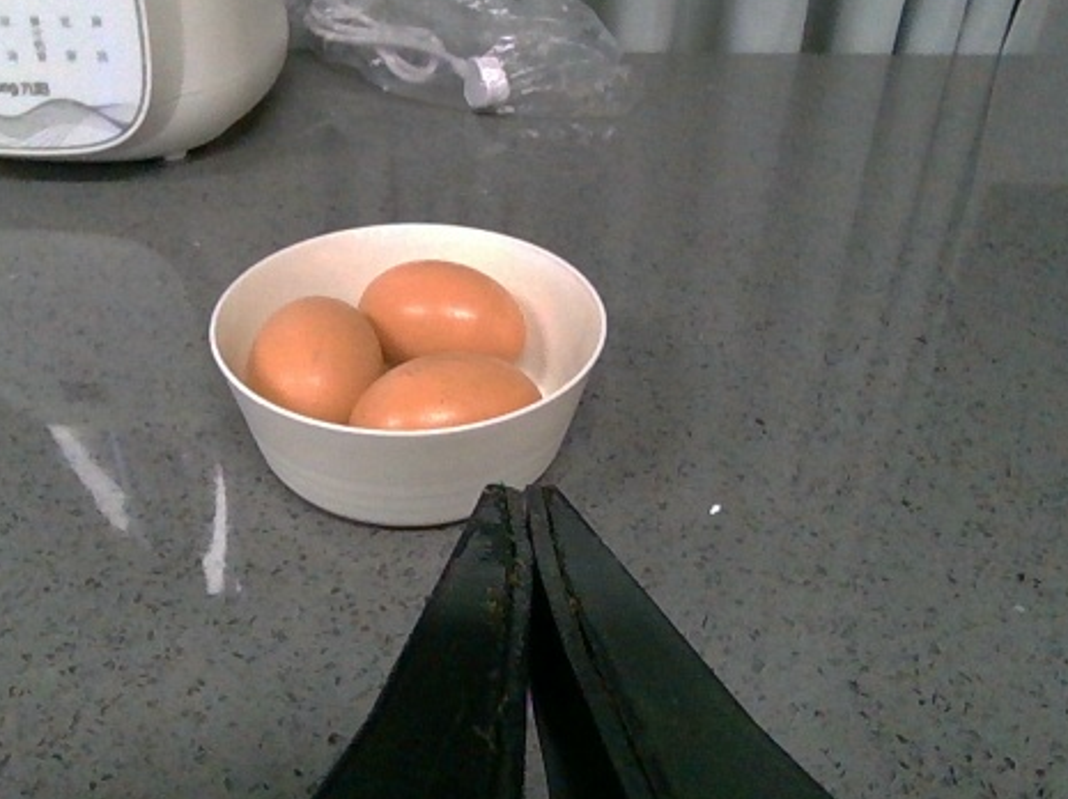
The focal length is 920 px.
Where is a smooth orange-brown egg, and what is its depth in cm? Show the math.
Pixel: (430, 306)
Edges: (361, 312), (520, 308)
Size in pixels = √((520 - 361)² + (312 - 308)²) = 159 px
True size ≈ 5.3 cm
Depth = focal length · true size / size in pixels = 920 · 5.3 / 159 = 30.7 cm
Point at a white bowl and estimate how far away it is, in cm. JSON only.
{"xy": [393, 478], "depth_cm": 24.2}
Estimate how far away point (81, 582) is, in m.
0.249
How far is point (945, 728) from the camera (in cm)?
20.8
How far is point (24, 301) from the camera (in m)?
0.384
